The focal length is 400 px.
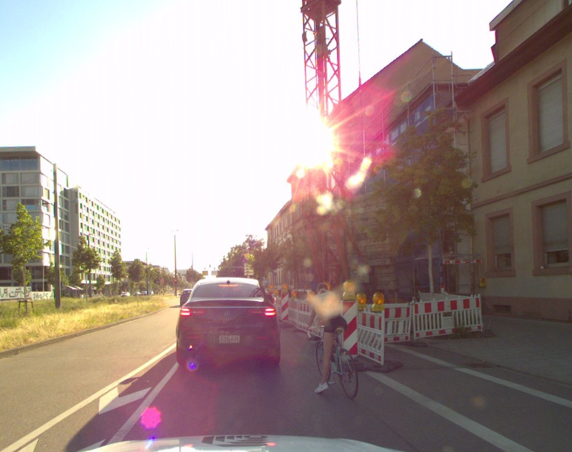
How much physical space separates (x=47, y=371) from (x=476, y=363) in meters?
8.28

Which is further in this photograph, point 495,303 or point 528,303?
point 495,303

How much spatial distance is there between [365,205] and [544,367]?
1078cm

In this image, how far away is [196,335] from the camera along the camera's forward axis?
678 cm

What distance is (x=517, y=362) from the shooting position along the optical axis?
7.98 m

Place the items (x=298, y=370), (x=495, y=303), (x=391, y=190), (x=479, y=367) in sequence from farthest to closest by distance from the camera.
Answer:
1. (x=495, y=303)
2. (x=391, y=190)
3. (x=479, y=367)
4. (x=298, y=370)

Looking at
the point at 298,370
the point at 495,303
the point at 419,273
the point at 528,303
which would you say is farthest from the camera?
the point at 419,273

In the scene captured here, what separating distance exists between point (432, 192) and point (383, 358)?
7.39m

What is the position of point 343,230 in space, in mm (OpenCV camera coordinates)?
(2047, 236, 15763)

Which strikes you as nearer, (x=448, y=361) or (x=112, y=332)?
(x=448, y=361)

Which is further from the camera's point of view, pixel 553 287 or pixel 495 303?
pixel 495 303

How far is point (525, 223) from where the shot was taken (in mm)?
14519

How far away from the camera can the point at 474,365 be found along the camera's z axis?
26.0 feet

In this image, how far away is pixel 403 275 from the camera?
19.0 meters

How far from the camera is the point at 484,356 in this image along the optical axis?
8687 millimetres

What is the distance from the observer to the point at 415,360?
27.2 feet

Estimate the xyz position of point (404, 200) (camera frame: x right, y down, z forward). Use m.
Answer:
(3.76, -0.73, 14.14)

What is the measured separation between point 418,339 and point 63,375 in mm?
8949

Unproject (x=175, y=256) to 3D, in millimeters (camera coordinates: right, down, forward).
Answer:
(-20726, 5624, 71684)

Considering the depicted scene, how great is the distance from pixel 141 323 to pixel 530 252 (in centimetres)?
1451

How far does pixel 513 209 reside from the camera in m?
15.1

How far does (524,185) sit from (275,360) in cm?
1124

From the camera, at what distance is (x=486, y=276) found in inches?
638
